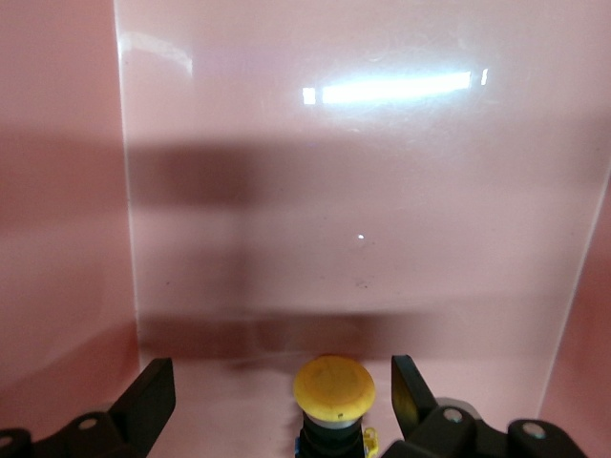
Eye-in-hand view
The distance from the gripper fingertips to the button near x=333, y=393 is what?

2.7 centimetres.

